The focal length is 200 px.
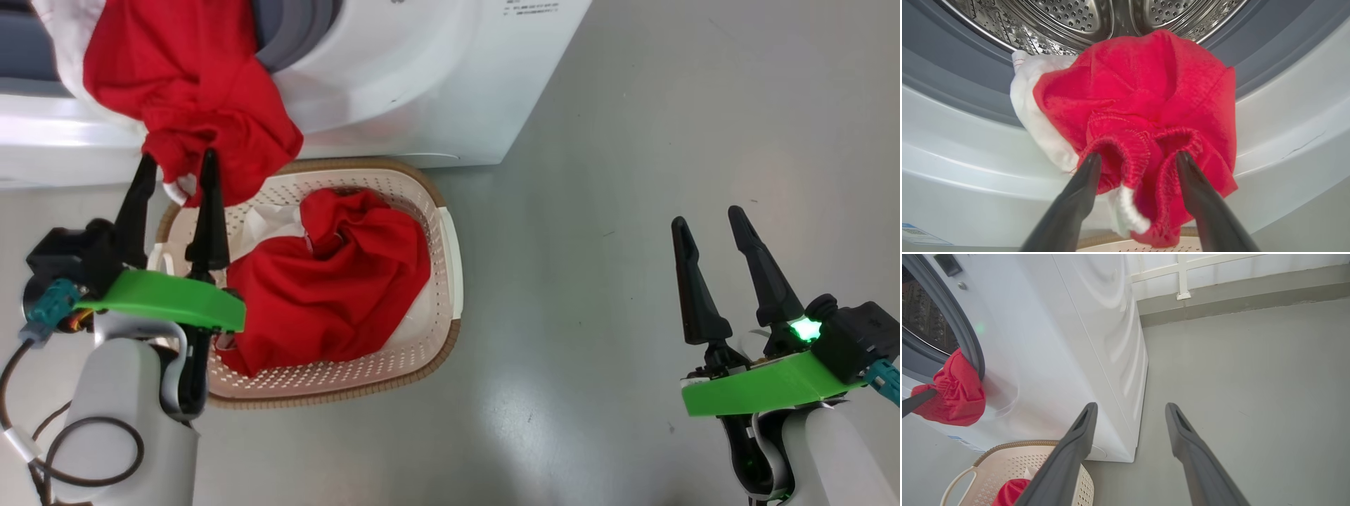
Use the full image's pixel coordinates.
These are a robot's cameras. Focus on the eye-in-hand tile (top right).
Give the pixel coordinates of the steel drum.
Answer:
[1074, 10]

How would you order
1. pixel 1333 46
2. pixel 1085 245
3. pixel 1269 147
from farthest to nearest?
pixel 1085 245, pixel 1269 147, pixel 1333 46

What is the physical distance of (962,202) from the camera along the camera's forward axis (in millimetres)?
199

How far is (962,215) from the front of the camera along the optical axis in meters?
0.219

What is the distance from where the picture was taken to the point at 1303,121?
13.1cm

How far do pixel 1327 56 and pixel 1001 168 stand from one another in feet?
0.849

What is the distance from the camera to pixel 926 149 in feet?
0.536

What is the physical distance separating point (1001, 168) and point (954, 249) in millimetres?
297

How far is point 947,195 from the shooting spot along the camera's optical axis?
18.9 cm

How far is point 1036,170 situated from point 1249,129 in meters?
0.191

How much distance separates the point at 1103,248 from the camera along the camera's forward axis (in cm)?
25.3

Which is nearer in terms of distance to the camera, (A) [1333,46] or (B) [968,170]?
(A) [1333,46]

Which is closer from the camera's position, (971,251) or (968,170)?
(968,170)

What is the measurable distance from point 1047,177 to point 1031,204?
0.116 ft

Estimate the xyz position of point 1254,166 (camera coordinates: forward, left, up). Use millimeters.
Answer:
(158, -109, -35)

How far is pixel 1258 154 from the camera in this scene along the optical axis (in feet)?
0.505

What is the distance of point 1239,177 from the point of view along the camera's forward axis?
16.6 centimetres

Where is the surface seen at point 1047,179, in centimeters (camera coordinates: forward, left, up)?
(19.8, 7.8, -5.3)
